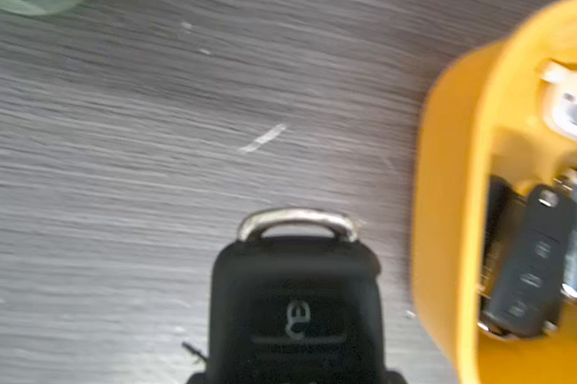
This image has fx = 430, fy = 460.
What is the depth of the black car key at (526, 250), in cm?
17.4
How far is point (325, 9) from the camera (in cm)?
19.6
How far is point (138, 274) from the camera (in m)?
0.188
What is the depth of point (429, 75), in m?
0.209
